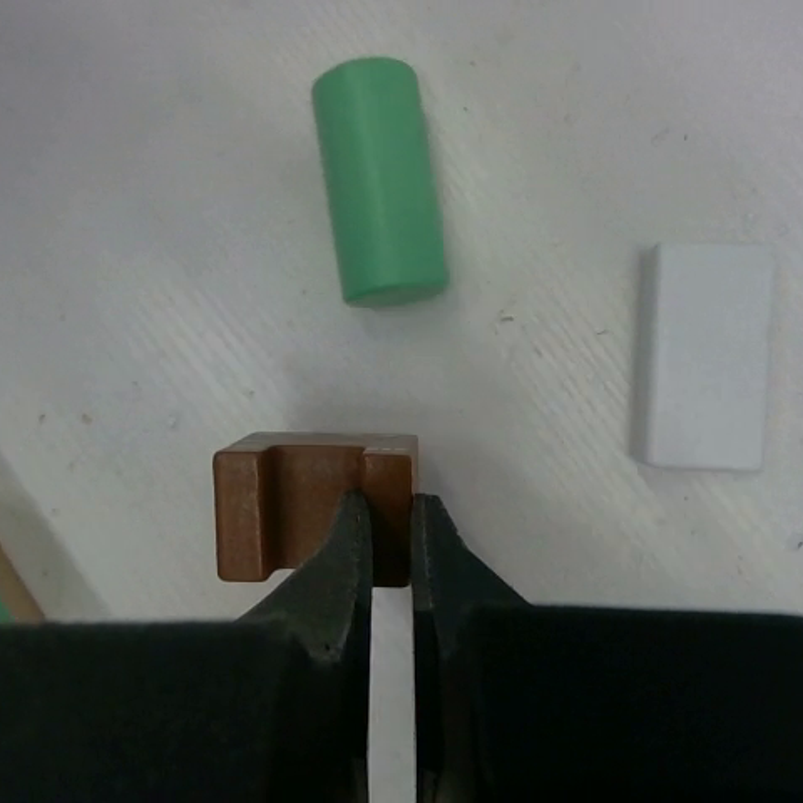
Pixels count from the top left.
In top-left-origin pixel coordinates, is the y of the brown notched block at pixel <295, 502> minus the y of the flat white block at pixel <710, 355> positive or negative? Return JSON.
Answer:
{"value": "positive"}
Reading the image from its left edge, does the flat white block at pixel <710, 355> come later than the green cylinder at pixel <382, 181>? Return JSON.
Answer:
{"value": "yes"}
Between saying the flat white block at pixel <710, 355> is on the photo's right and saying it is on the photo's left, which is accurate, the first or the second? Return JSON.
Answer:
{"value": "the first"}
